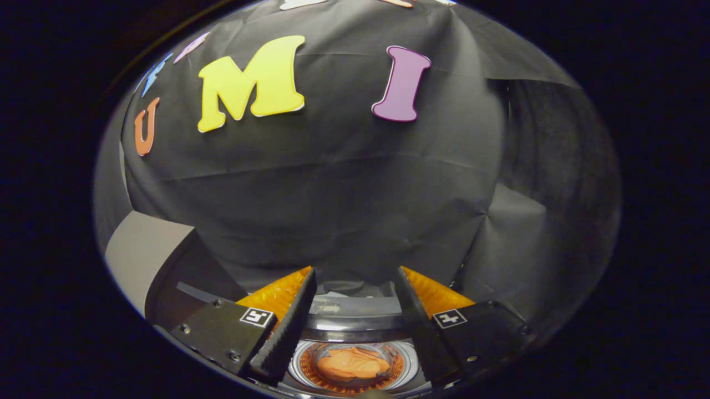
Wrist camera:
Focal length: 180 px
[request] What distance is there between the spot at pixel (x=275, y=220) and the black cloth wall at (x=344, y=188), in inches?
[reply] 10.0 inches
[request] What distance is there between the spot at pixel (x=359, y=190) and the spot at pixel (x=427, y=298), in inches?
[reply] 16.7 inches
[request] What distance is there between the spot at pixel (x=276, y=104) and the spot at pixel (x=278, y=237), in inches?
[reply] 19.2 inches
[request] What distance is there between the spot at pixel (x=248, y=185) and the spot at pixel (x=395, y=203), in inches?
[reply] 17.3 inches
[request] Which is further off, the black cloth wall at (x=344, y=188) or the spot at pixel (x=278, y=237)?
[reply] The spot at pixel (x=278, y=237)
